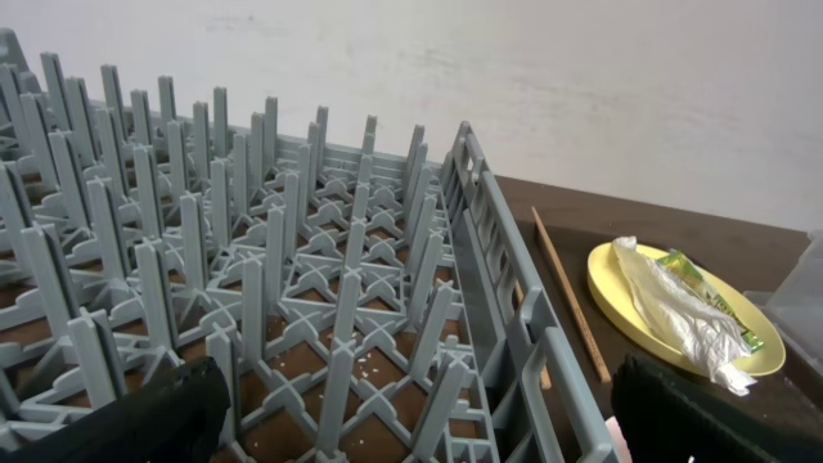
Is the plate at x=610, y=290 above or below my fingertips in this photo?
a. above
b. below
a
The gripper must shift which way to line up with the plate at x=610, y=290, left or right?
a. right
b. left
a
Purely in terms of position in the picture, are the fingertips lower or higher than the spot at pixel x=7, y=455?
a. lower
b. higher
b
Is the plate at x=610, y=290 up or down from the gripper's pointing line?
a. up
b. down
b
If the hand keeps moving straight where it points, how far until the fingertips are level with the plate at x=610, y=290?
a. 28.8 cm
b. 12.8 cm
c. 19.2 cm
a
